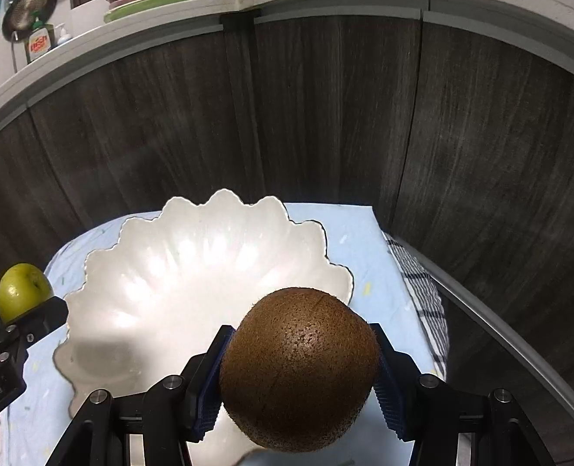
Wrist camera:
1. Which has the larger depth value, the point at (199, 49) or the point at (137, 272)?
the point at (199, 49)
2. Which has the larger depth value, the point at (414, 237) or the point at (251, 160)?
the point at (251, 160)
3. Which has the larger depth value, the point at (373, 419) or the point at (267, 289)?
the point at (267, 289)
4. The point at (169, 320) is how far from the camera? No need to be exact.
25 cm
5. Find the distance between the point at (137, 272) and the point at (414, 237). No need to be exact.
37 cm
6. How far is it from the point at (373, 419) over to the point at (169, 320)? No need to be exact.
22 cm
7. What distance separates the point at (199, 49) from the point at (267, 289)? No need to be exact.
46 cm
